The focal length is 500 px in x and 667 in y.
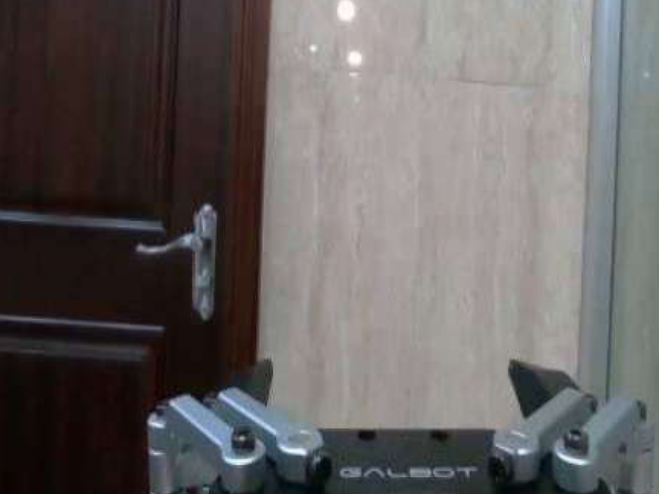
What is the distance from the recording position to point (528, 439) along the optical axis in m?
0.133

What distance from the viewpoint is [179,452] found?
6.09 inches

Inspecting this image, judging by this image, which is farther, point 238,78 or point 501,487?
point 238,78

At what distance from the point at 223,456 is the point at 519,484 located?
0.254ft

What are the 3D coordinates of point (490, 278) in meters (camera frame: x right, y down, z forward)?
(0.251, 0.036, 0.754)

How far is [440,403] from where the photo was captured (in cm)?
76.7

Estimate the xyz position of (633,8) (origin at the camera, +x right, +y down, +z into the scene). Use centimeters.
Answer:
(45.9, -26.9, 69.7)

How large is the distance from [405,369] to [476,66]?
14.56 inches

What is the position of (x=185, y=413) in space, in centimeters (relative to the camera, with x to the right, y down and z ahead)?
(-4.1, 3.6, 14.9)

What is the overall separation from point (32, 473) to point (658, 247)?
3.560ft

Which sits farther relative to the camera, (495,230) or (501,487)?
(495,230)

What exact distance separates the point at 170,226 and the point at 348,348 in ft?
1.168

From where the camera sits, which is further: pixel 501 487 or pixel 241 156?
pixel 241 156

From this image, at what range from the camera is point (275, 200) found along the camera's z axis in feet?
2.536

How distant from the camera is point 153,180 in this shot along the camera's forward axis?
34.83 inches

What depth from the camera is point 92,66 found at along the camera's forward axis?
0.885 m

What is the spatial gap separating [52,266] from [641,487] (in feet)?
3.113

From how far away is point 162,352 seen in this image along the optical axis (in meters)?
0.895

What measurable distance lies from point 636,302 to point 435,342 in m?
0.315

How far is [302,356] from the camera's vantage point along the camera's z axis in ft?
2.559

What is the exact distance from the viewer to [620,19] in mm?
698
